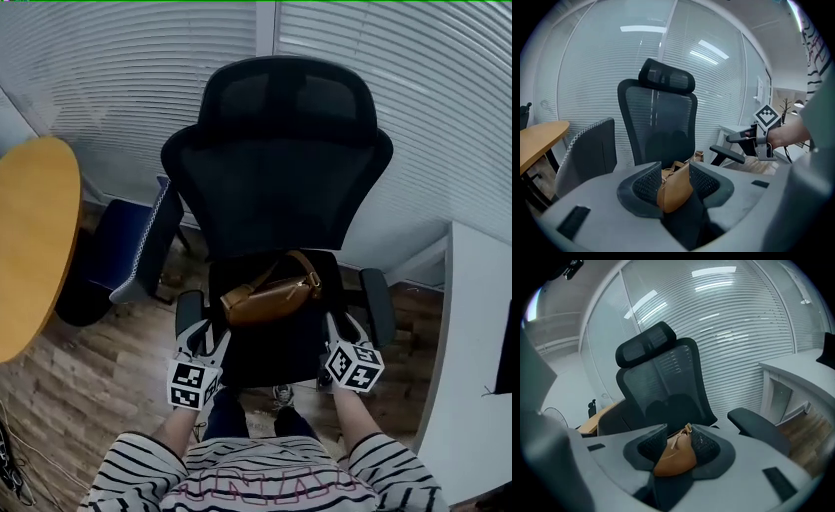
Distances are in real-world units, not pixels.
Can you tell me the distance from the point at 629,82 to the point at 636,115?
0.563 feet

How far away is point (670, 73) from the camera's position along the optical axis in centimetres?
40.0

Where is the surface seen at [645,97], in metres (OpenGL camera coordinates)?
(-0.166, 0.150, -0.356)

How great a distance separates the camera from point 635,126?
1.084ft

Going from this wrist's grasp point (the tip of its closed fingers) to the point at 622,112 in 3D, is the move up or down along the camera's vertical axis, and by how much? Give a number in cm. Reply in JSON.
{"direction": "up", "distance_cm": 11.2}

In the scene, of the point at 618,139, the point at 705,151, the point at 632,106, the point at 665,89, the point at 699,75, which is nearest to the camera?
the point at 632,106

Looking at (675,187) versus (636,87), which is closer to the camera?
(675,187)

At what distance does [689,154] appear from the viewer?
554mm

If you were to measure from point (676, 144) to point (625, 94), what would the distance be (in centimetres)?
40.2

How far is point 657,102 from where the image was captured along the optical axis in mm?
399

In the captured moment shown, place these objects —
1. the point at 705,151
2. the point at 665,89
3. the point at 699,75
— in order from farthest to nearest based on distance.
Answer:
the point at 705,151, the point at 699,75, the point at 665,89

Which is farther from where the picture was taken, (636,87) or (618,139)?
(618,139)

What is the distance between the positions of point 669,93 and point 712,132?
599mm

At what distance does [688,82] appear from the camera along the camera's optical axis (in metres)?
0.456

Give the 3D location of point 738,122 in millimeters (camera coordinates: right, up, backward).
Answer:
(889, 45, -903)

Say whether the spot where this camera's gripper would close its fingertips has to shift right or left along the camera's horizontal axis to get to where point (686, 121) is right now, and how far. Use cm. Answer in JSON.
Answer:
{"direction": "right", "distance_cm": 5.6}

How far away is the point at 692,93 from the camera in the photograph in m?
0.547

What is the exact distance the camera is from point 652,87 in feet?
1.212

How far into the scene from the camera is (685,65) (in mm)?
491

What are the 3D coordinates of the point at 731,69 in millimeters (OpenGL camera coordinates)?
(622, 652, -624)

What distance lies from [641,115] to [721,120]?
79.3 cm

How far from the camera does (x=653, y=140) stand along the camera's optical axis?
1.254 ft

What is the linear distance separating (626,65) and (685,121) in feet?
1.892

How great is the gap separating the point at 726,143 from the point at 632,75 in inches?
43.22

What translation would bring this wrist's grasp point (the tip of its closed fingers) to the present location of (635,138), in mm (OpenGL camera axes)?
(-210, -6, -220)

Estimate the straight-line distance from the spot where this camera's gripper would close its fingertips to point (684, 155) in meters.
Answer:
0.450

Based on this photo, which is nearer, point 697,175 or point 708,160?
point 697,175
